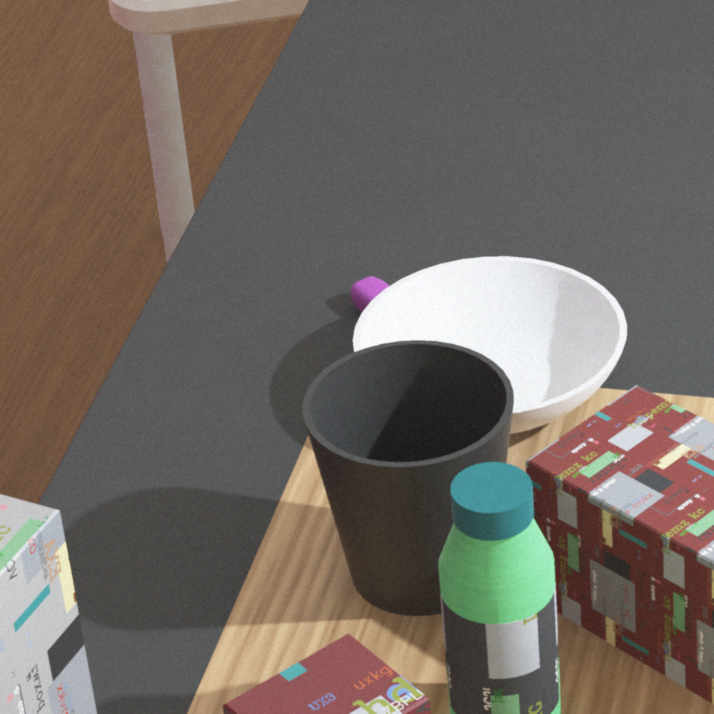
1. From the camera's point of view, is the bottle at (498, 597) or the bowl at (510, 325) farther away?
The bowl
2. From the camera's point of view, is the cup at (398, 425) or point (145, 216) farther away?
Point (145, 216)
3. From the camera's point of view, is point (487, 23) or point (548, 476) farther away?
Point (487, 23)
